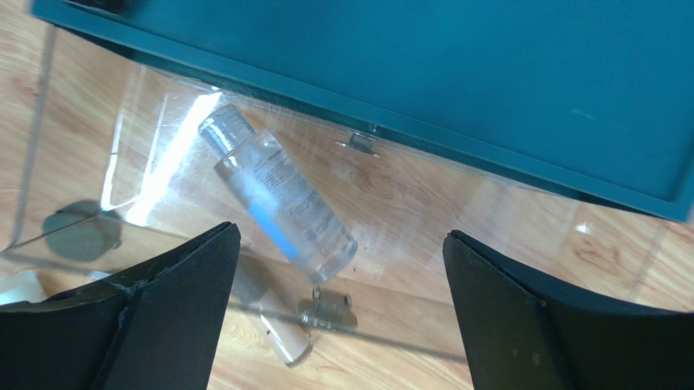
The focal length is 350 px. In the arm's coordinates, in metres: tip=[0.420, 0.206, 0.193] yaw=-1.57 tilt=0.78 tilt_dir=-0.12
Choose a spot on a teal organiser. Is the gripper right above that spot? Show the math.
Teal organiser: at (535, 88)
Where the gripper would land: (330, 211)
Gap right in the picture ≈ 0.097 m
Gap up in the picture ≈ 0.065 m
Picture right, in the arm's axes = (cos(yaw), sin(yaw)) = (cos(-1.57), sin(-1.57)) = (0.001, -1.000)
Picture up, in the arm's axes = (-sin(yaw), cos(yaw)) = (1.000, 0.001)
Move = gap right * picture right + gap up * picture up = 0.097 * (0.001, -1.000) + 0.065 * (1.000, 0.001) = (0.065, -0.097) m
New position = tip + move = (0.420, 0.206) + (0.065, -0.097) = (0.485, 0.109) m
Distance to move = sqrt(0.065^2 + (-0.097)^2) = 0.117 m
Lined up (within 0.02 m)? 0.117 >= 0.02, so no
